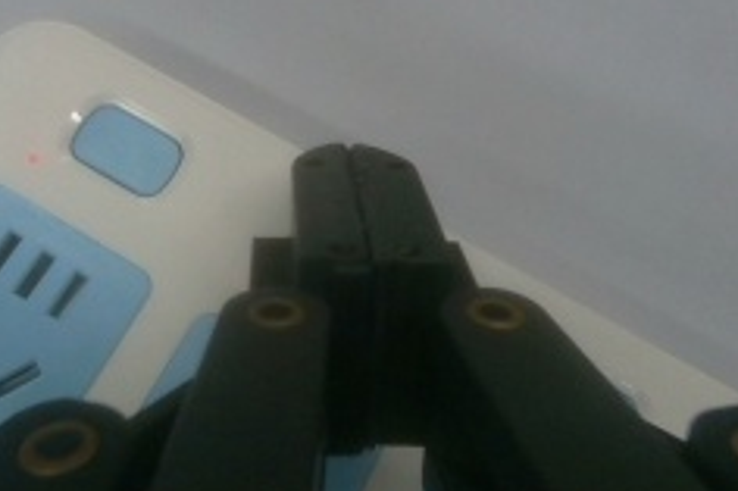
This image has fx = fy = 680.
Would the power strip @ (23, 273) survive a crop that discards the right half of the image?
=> Yes.
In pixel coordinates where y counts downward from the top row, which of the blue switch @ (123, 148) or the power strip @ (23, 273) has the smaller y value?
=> The blue switch.
